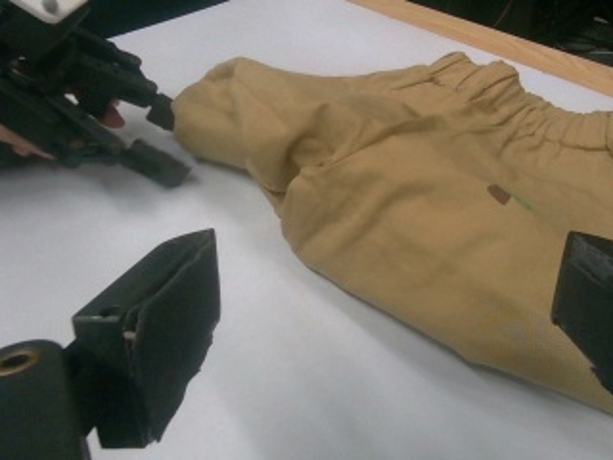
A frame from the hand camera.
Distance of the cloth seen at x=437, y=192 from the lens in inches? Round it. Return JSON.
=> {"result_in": 8}
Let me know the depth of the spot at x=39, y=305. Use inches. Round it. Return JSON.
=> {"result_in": 10}
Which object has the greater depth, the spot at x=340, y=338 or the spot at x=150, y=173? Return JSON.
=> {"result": "spot at x=150, y=173"}
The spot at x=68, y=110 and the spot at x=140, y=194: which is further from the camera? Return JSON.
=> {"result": "spot at x=140, y=194"}
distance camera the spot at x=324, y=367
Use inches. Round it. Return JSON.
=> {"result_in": 8}
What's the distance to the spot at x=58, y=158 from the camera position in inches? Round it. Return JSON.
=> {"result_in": 10}
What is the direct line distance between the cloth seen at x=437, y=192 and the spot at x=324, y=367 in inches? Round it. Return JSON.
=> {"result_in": 4}
